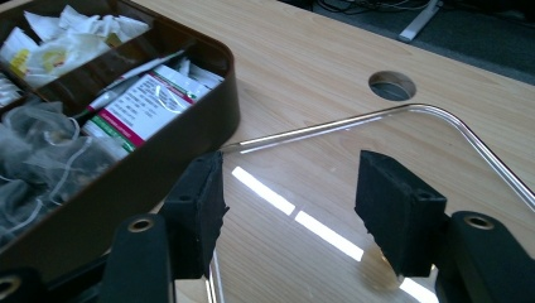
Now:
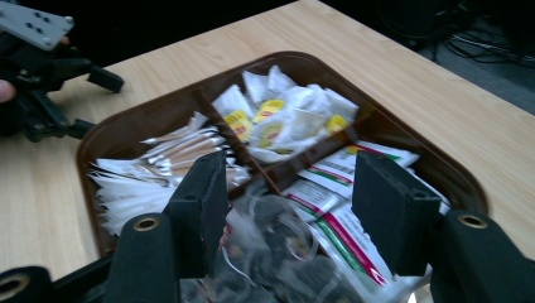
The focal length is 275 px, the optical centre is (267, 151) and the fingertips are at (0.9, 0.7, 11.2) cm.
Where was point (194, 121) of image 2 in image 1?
out of view
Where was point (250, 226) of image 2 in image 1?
[10, 136]
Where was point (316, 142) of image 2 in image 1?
[95, 57]
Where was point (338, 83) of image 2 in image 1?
[130, 9]
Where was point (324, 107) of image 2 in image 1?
[114, 31]
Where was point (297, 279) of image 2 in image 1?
[49, 160]
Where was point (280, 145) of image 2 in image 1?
[62, 69]
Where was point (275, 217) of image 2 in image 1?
[36, 120]
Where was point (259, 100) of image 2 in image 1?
[48, 38]
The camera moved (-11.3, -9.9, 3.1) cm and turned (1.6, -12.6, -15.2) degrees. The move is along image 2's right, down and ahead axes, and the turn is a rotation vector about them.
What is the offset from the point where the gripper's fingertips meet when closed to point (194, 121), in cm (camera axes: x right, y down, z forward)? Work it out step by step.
In image 1: out of view, so can't triangulate
Estimated depth ≈ 27.7 cm
Right of the camera = (x − centre x) × depth / focal length = (194 − 267) × 27.7 / 275 = -7.4 cm
Down from the camera = (y − centre y) × depth / focal length = (121 − 151) × 27.7 / 275 = -3.0 cm
From the fingertips = (right, down, depth) − fingertips = (-7.4, -3.0, 27.7) − (0.9, 0.7, 11.2) = (-8.3, -3.7, 16.5) cm
If I closed now, would that point be between the fingertips? no
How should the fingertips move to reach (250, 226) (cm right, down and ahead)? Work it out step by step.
In image 1: (10, 136)
Lens distortion: small
Corrected for the turn = (10, 136) rotated by (-1.6, 12.6, 15.2) degrees = (115, 96)
Disparity in x = 115 − 250 = -135 px
Pixels from centre = 115 − 267 = -152 px
Depth = (focal length × move right − pixels from centre × move ahead) / disparity = (275 × (-11.3) − (-152) × 3.1) / (-135) = (-3107.5 − (-471.2)) / (-135) = -2636.3 / (-135) = 19.5 cm
Right of the camera = (x − centre x) × depth / focal length = (250 − 267) × 19.5 / 275 = -1.2 cm
Down from the camera = (y − centre y) × depth / focal length = (226 − 151) × 19.5 / 275 = 5.3 cm
From the fingertips = (right, down, depth) − fingertips = (-1.2, 5.3, 19.5) − (0.9, 0.7, 11.2) = (-2.1, 4.6, 8.3) cm
If I closed now, would that point be between the fingertips? no
